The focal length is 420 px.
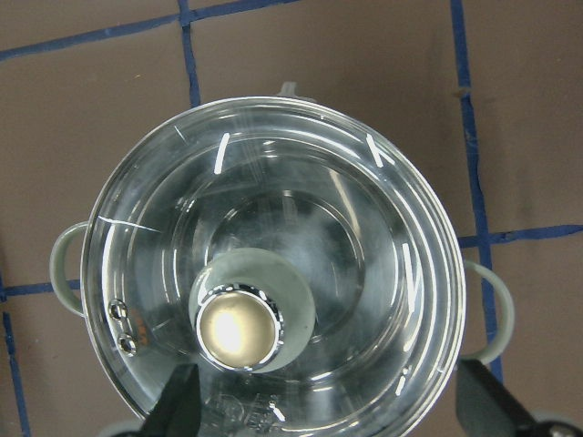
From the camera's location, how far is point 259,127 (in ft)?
0.886

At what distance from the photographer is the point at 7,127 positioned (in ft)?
1.386

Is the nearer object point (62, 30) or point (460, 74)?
point (460, 74)

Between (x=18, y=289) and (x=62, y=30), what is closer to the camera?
(x=62, y=30)

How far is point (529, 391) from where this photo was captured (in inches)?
14.67

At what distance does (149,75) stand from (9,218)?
0.689ft

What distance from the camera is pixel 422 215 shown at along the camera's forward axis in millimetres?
250

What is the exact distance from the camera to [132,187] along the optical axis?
0.276 meters

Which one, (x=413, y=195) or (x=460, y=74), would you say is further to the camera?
(x=460, y=74)

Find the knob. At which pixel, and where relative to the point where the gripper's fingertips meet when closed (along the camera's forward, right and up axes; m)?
(239,330), offset (0.042, -0.038, 0.005)

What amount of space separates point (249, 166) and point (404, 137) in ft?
0.483

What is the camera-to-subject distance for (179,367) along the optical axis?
0.140 meters

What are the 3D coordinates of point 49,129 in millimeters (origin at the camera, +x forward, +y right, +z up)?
(417, -246, 85)

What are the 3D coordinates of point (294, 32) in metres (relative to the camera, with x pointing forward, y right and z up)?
(0.377, -0.002, 0.165)

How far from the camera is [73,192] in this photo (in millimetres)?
418

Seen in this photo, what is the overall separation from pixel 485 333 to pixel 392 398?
0.510ft

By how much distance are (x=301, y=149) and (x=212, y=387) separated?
0.183m

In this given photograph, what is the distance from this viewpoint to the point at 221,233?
351 millimetres
